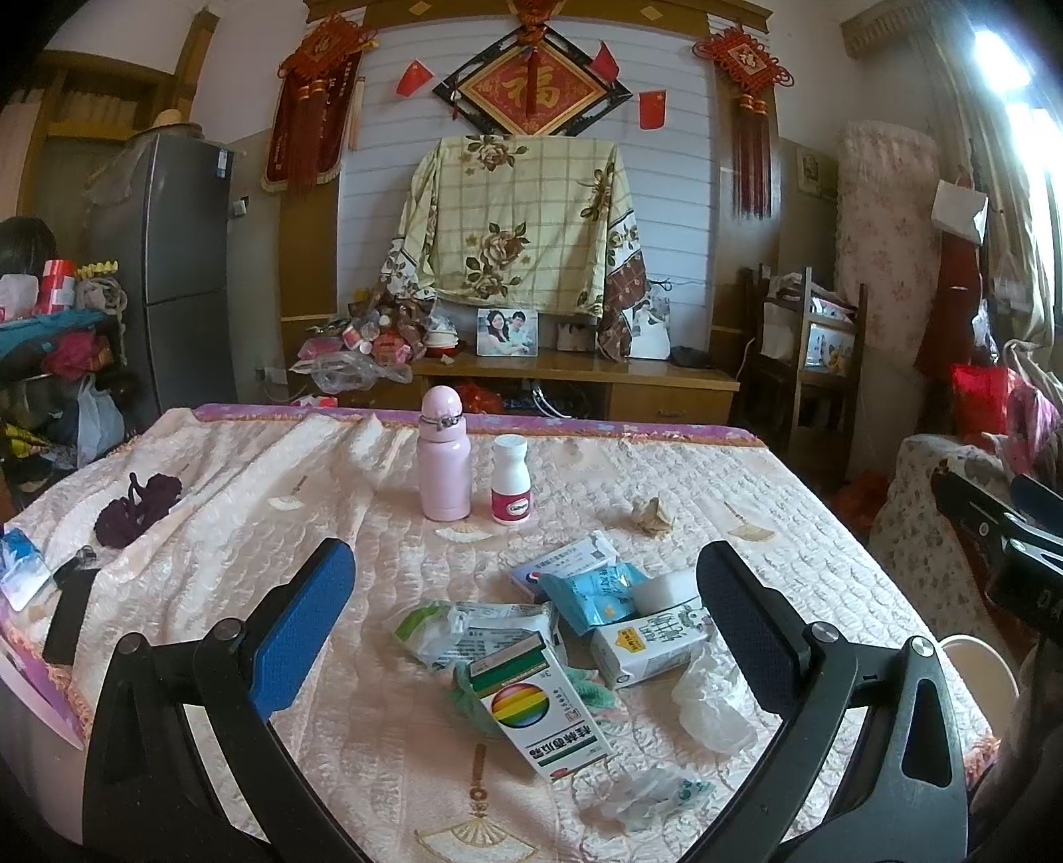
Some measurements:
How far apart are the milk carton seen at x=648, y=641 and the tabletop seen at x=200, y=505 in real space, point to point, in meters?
0.564 meters

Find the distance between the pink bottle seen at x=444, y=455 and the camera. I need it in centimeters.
47.8 centimeters

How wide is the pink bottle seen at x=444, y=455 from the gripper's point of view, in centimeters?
6.6 centimeters

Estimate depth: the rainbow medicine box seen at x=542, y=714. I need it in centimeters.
20.1 centimeters

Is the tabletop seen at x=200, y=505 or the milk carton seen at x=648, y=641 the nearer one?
the milk carton

